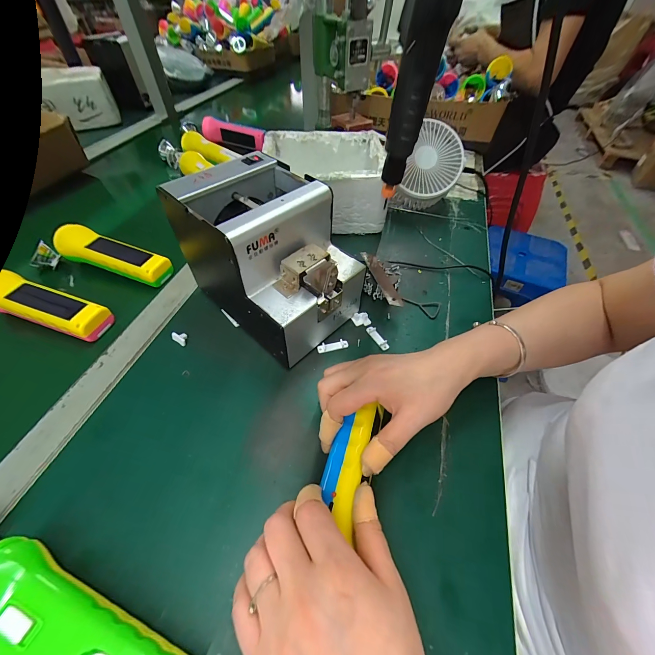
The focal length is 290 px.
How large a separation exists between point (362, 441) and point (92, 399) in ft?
0.904

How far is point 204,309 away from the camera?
37.5 cm

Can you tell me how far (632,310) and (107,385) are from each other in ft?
1.745

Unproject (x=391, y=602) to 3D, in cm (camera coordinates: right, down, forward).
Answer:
(3.5, 15.2, 16.1)

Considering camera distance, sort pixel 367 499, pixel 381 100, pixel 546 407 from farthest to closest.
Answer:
pixel 381 100 → pixel 546 407 → pixel 367 499

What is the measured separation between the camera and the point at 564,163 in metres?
1.979

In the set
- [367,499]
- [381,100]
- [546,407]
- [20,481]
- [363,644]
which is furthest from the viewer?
[381,100]

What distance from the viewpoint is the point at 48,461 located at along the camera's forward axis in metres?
0.259

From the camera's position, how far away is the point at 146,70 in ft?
2.264

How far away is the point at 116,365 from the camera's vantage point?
1.046 feet

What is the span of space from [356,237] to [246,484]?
393 mm

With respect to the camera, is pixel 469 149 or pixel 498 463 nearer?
pixel 498 463

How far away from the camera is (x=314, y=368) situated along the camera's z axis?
329mm

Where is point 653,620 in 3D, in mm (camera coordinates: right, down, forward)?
(143, 128, 127)

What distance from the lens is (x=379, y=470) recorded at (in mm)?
223

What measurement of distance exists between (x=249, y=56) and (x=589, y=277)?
70.19 inches

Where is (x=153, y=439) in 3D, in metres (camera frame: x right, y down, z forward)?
(-0.164, 0.105, 0.273)

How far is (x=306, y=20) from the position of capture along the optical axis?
20.10 inches

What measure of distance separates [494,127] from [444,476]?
735mm

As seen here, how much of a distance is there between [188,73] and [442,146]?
0.836 metres

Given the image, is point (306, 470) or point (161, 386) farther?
point (161, 386)

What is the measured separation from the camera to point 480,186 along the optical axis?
581 mm

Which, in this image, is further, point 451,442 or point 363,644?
point 451,442
